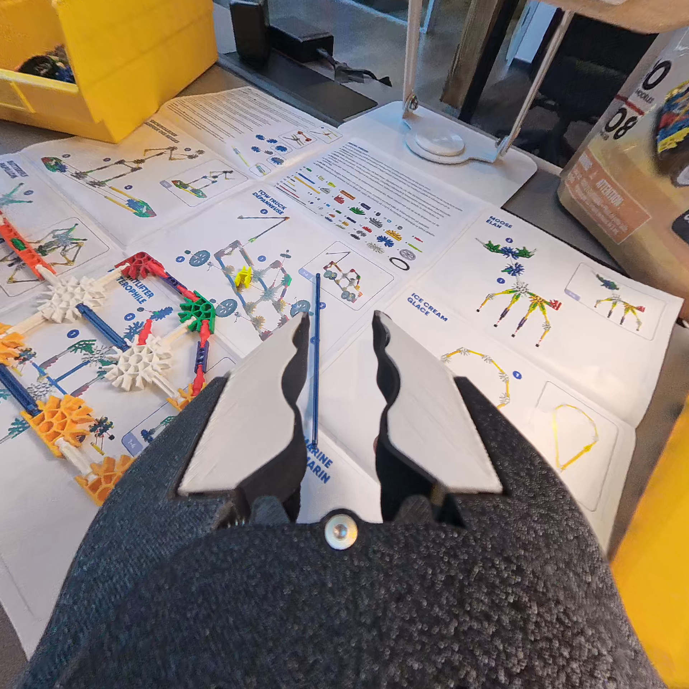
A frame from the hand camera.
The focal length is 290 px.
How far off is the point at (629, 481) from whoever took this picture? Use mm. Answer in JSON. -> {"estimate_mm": 178}
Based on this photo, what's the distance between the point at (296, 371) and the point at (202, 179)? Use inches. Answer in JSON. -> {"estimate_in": 11.2}
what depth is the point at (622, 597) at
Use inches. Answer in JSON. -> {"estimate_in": 5.3}
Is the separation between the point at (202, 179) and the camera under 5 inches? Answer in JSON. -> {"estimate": false}
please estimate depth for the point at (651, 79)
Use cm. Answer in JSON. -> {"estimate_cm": 26.6}
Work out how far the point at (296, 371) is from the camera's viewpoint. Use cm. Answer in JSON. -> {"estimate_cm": 10.2}
